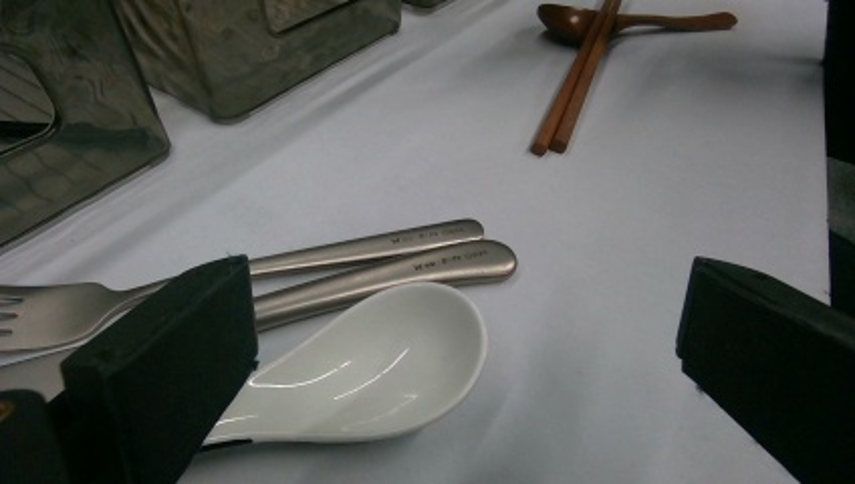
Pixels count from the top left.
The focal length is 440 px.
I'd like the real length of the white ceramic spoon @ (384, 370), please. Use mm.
66 mm

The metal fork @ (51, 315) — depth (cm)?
13.7 cm

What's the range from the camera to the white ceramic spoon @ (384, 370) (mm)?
128 mm

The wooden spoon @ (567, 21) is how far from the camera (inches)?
11.4 in

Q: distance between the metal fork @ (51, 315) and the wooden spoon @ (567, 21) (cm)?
31.3 cm

